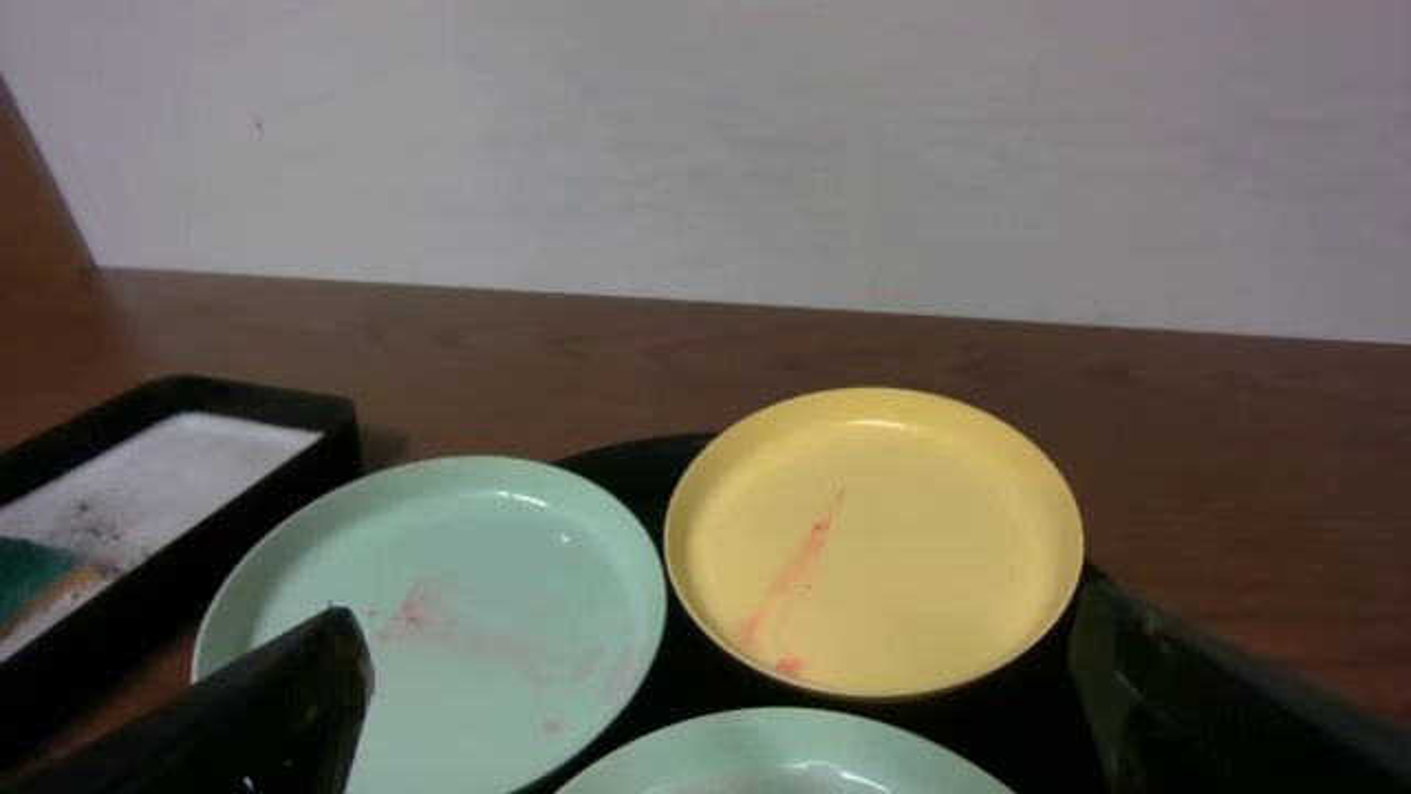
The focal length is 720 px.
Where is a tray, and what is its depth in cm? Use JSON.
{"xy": [155, 598], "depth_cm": 32.5}
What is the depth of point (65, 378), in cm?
59.3
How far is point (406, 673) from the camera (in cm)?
29.1
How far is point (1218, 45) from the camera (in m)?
0.47
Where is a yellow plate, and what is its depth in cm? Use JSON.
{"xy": [874, 528], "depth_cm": 33.8}
